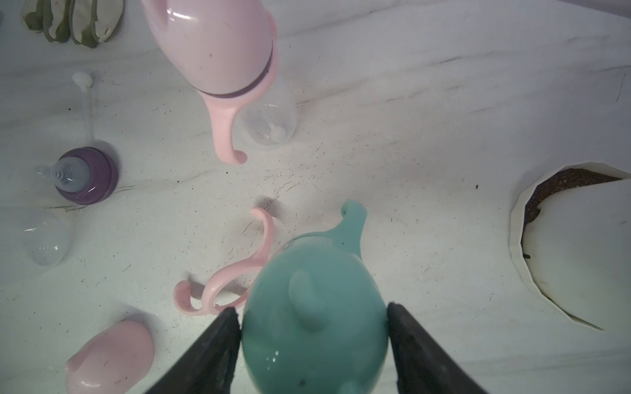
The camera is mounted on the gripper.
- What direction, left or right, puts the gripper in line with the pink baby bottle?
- Pretty sure it's left.
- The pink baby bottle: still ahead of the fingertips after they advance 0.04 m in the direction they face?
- Yes
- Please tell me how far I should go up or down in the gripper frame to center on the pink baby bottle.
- The pink baby bottle is 0.104 m up.
